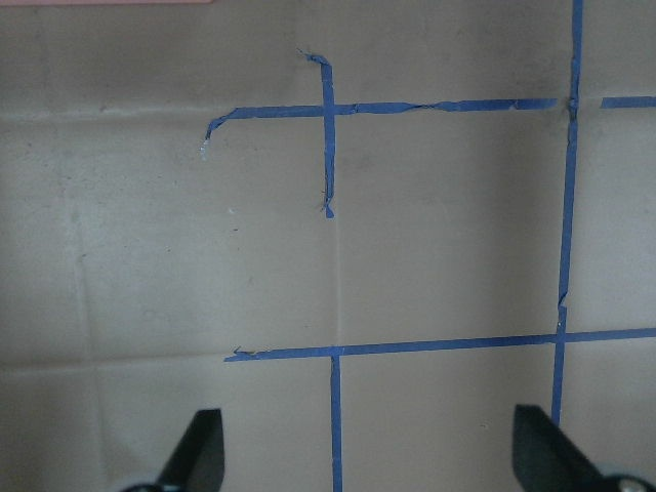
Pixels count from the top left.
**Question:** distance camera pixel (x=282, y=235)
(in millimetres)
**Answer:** approximately 470 millimetres

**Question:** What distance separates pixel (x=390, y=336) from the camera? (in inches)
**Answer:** approximately 19.5 inches

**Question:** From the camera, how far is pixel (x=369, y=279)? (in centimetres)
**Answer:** approximately 48.4 centimetres

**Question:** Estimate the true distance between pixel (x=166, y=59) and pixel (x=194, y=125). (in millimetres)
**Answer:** approximately 62 millimetres

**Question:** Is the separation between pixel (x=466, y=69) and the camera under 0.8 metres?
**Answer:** yes

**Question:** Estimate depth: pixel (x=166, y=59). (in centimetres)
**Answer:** approximately 43.5 centimetres

